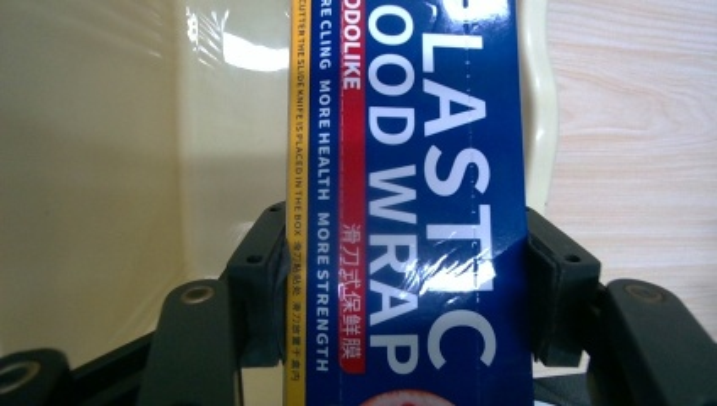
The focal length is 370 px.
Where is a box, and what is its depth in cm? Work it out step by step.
Position in the image: (406, 323)
Endpoints: (288, 203), (525, 203)
Size in pixels = 525 - 288 = 237 px
Real size ≈ 5.4 cm
Distance = focal length * real size / size in pixels = 370 * 5.4 / 237 = 8.4 cm
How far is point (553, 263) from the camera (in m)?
0.074
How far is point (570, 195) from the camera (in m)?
0.301
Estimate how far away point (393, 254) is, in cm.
8.0
